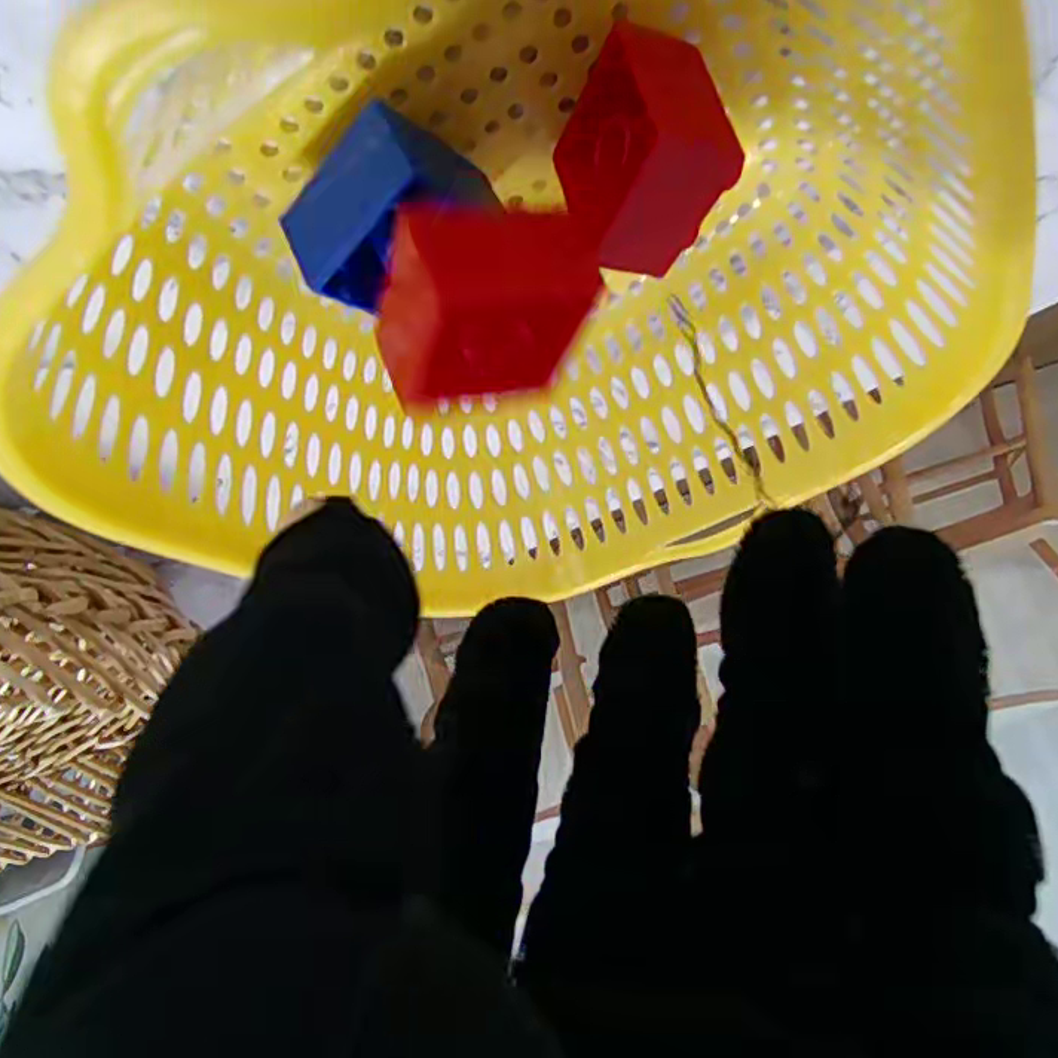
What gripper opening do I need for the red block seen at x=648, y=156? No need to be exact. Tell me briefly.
Looks like 34 mm.
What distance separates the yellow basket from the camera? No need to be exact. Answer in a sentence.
I'd say 163 mm.
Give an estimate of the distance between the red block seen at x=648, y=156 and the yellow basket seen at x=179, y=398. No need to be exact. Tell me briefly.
Just about 103 mm.
